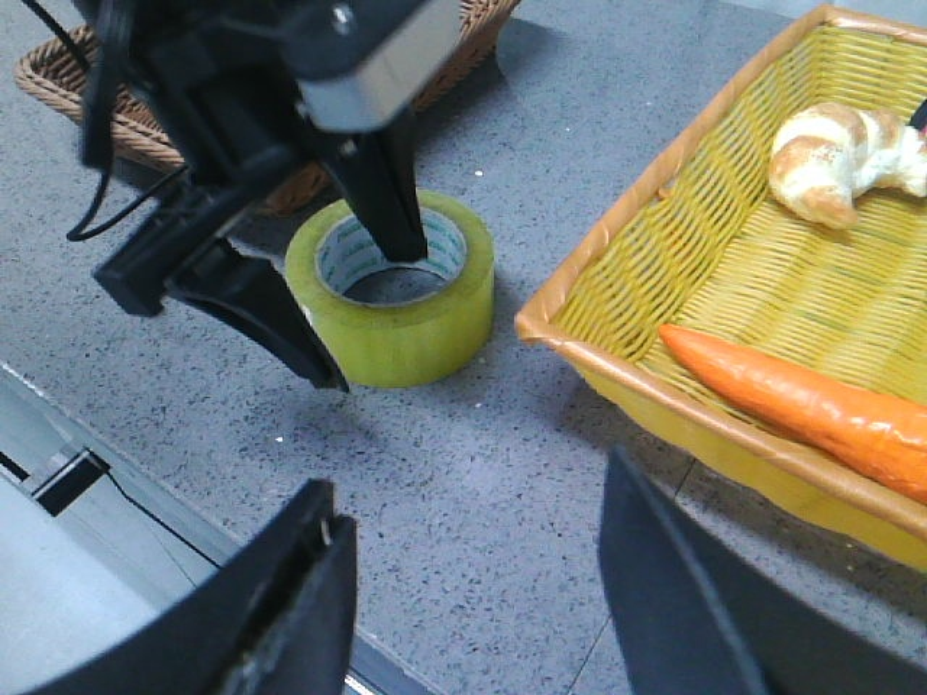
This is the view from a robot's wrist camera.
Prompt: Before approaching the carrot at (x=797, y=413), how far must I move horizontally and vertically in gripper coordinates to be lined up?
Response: right 14.3 cm / down 7.3 cm

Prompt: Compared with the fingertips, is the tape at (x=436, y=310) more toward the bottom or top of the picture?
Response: top

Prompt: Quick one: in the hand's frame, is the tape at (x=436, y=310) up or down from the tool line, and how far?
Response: down 4.3 cm

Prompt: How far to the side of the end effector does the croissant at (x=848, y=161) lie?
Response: right 22.2 cm

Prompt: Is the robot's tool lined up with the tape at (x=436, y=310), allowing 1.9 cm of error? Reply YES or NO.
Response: NO

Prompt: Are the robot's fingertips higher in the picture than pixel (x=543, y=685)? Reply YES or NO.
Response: YES

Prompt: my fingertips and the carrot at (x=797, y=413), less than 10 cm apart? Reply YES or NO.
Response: NO

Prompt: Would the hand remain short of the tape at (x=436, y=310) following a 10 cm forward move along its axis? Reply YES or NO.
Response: YES

